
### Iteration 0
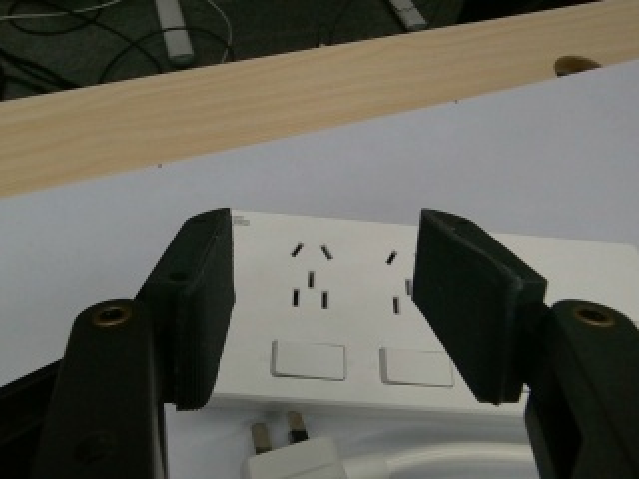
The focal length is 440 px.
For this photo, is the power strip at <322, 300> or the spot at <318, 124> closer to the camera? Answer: The power strip at <322, 300>
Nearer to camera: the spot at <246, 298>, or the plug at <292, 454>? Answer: The plug at <292, 454>
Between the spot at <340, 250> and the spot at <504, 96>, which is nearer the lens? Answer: The spot at <340, 250>
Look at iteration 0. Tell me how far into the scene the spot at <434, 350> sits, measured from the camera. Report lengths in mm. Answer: 183 mm

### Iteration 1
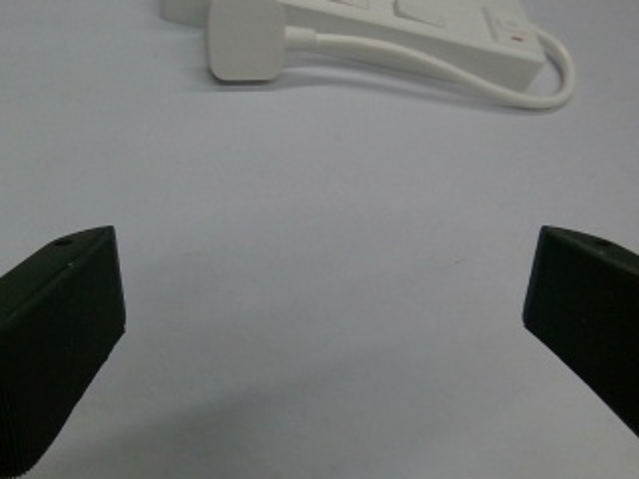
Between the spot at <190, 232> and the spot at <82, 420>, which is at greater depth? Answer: The spot at <190, 232>
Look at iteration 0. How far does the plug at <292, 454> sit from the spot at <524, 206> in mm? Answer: 193 mm
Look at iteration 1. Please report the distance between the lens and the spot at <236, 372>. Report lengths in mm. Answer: 141 mm
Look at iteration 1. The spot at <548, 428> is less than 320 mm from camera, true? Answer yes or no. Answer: Yes
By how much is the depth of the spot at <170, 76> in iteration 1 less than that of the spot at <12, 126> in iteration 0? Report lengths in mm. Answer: 65 mm
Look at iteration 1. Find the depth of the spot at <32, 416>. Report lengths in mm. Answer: 64 mm
